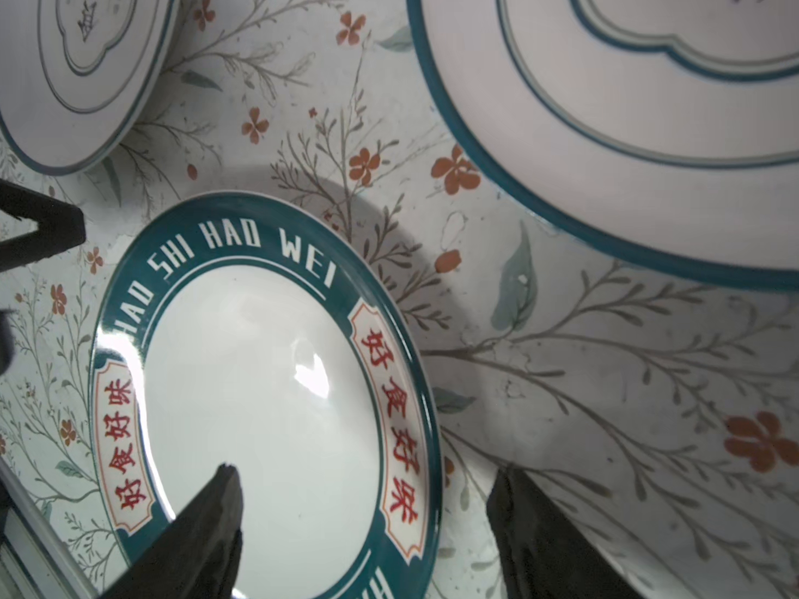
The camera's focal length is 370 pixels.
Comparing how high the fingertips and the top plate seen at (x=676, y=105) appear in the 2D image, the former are lower.
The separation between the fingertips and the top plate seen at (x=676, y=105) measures 122 mm.
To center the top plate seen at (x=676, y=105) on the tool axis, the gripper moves 80 mm right and 83 mm up.
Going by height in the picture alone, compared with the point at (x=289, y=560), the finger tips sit higher.
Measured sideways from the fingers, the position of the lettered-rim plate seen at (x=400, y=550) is 10 mm right.
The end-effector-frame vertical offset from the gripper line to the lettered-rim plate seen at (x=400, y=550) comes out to 37 mm down.
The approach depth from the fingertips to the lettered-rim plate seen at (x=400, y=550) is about 6 mm.
